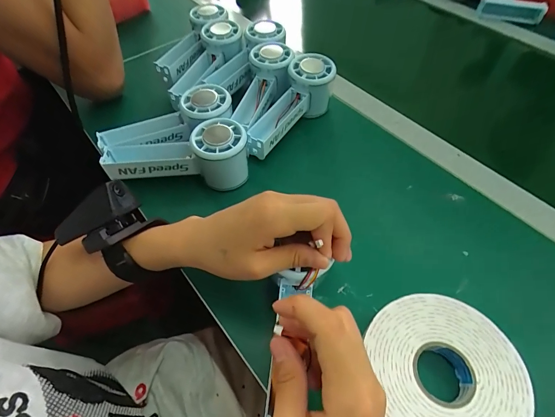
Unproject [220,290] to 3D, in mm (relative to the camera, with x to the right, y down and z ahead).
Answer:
(-54, 77, 297)

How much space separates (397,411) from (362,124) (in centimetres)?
33.5

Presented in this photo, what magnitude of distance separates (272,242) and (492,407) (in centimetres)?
19.0

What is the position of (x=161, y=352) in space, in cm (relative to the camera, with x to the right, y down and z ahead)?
(-14.2, 17.7, 38.6)

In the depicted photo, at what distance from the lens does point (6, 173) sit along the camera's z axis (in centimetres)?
50.1

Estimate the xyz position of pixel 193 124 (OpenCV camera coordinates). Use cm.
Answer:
(-9.4, -9.4, 35.2)

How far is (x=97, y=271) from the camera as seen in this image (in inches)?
11.13

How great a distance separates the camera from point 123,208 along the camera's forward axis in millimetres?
248

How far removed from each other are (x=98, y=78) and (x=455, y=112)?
3.494 ft

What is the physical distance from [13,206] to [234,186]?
415 millimetres

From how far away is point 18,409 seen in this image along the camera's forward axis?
0.184 meters

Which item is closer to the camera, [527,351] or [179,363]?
[527,351]

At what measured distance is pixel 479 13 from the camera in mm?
614

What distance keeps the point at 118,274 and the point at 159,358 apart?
0.558 ft

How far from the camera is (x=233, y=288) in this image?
0.972ft

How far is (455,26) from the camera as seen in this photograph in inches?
24.81

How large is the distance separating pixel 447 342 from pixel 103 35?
0.476 m

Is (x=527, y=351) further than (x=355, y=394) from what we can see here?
Yes

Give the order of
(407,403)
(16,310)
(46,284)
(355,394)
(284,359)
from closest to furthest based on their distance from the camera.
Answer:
(355,394) < (284,359) < (407,403) < (16,310) < (46,284)

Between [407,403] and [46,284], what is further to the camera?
[46,284]

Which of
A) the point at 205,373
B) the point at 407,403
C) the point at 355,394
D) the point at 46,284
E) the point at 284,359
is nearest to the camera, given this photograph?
the point at 355,394

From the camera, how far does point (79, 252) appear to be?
0.280 m

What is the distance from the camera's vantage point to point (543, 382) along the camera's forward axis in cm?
25.0
